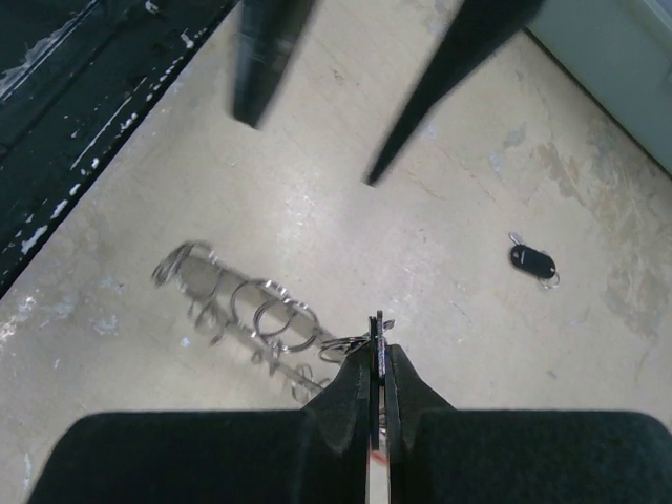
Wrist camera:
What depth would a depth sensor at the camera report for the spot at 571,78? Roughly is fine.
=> about 0.46m
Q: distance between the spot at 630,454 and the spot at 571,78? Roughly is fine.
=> about 0.53m
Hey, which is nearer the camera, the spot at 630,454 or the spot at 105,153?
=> the spot at 630,454
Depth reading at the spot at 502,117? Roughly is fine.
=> about 0.42m
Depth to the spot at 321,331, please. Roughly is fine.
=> about 0.32m
